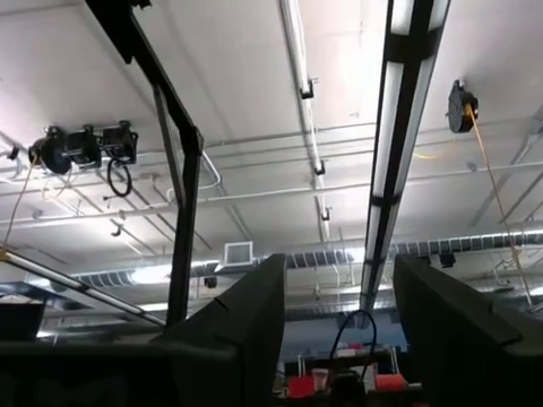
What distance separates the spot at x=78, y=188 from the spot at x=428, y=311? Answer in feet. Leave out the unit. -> 11.5
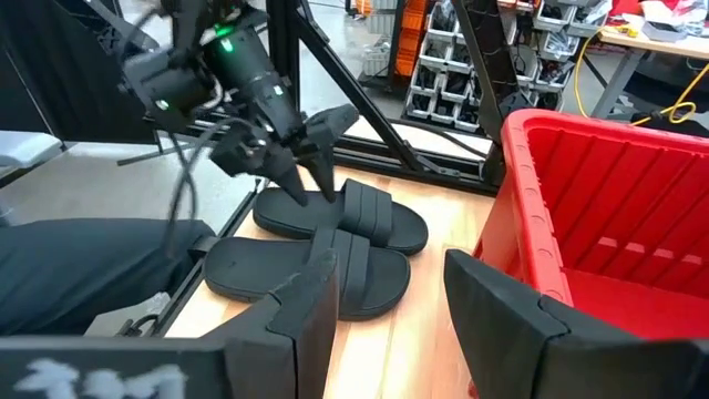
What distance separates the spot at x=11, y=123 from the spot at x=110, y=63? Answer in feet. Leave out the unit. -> 2.0
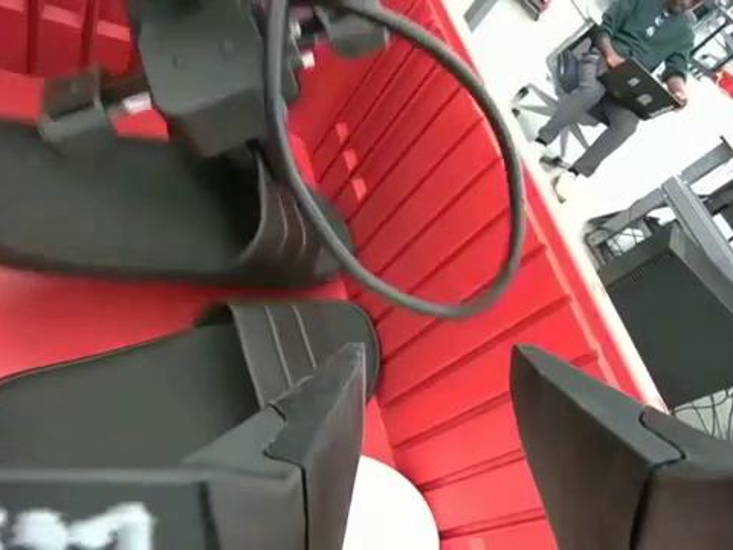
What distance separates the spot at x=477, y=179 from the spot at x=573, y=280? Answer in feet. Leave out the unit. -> 0.3
